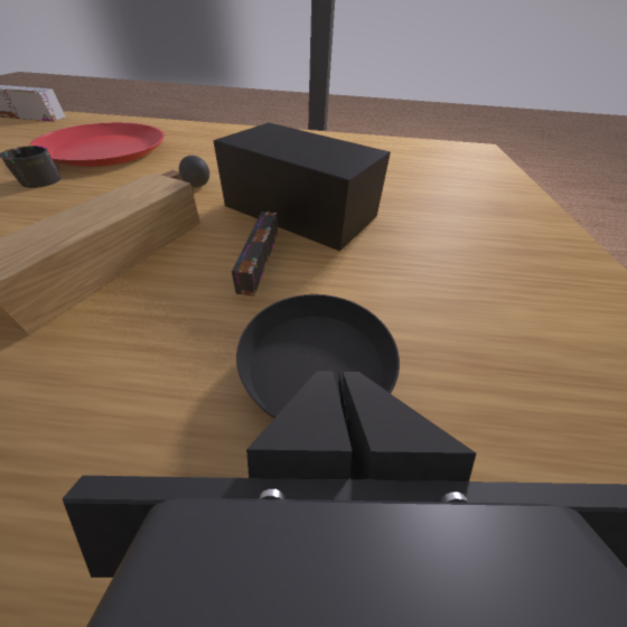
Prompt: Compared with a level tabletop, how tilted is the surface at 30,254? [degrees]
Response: 0 degrees

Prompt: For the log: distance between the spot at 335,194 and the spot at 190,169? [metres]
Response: 0.22 metres

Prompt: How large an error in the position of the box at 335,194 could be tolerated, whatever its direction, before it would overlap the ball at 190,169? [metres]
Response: 0.05 metres

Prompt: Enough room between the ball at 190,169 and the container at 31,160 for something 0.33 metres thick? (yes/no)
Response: no

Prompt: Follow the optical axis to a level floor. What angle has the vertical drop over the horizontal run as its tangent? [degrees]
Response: 46 degrees

